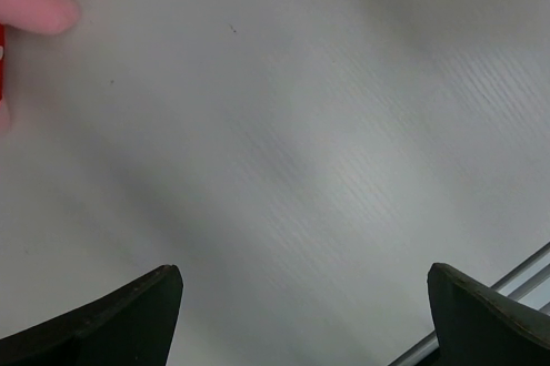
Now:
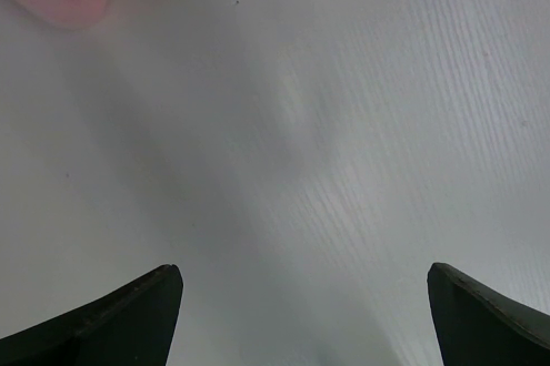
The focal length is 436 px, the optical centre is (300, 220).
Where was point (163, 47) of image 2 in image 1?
[66, 132]
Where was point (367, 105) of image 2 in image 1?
[244, 130]
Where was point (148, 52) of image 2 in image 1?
[56, 140]
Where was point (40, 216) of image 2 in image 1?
[17, 289]
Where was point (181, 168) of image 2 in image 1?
[112, 222]
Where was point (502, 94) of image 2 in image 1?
[359, 86]
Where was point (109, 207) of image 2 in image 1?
[67, 269]
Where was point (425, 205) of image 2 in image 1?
[326, 198]
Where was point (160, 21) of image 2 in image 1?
[57, 114]
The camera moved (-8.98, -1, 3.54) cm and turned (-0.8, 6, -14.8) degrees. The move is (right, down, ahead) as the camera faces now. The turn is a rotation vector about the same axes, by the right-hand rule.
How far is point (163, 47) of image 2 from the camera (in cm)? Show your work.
Same point in image 1: (66, 132)
Lens distortion: small
Corrected for the turn = (66, 132) rotated by (0.8, -6, 14.8) degrees = (37, 53)
Parallax in x = 37 - 163 = -126 px
Pixels from centre = 37 - 300 = -263 px
Depth = (focal length * move right - pixels from centre * move ahead) / parallax = (436 * (-8.98) - (-263) * 3.54) / (-126) = (-3915.28 - (-931.02)) / (-126) = -2984.26 / (-126) = 23.7 cm
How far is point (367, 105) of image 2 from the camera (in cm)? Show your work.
Same point in image 1: (244, 130)
Lens distortion: small
Corrected for the turn = (244, 130) rotated by (0.8, -6, 14.8) degrees = (223, 105)
Parallax in x = 223 - 367 = -144 px
Pixels from centre = 223 - 300 = -77 px
Depth = (focal length * move right - pixels from centre * move ahead) / parallax = (436 * (-8.98) - (-77) * 3.54) / (-144) = (-3915.28 - (-272.58)) / (-144) = -3642.7 / (-144) = 25.3 cm
